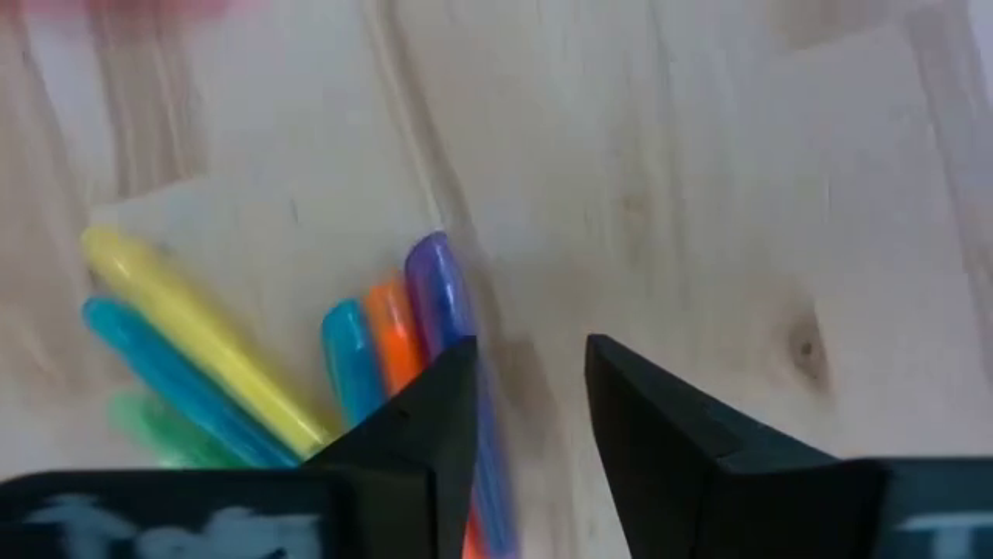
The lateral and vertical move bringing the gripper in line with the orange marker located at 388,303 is 3.6 centimetres left and 0.6 centimetres up.
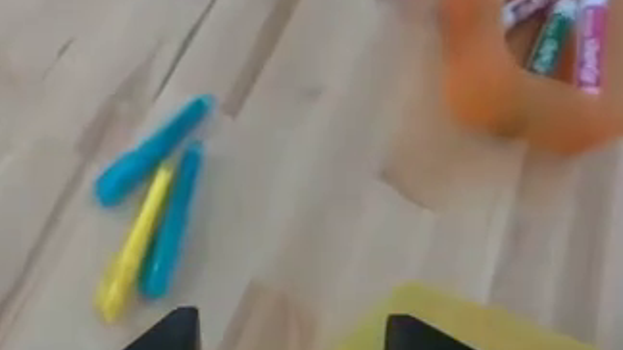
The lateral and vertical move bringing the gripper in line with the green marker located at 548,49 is 19.8 centimetres right and 2.8 centimetres up.
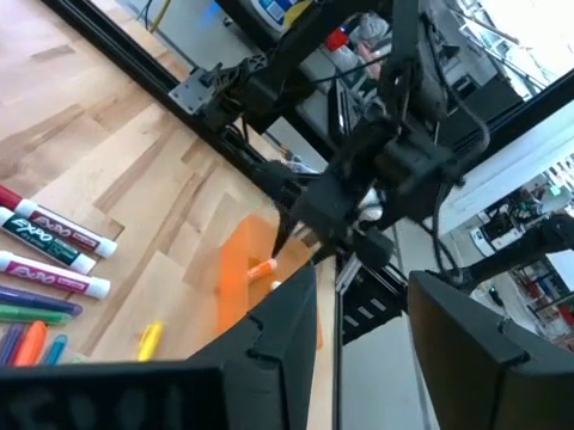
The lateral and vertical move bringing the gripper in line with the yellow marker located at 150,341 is 19.1 centimetres left and 18.8 centimetres down.
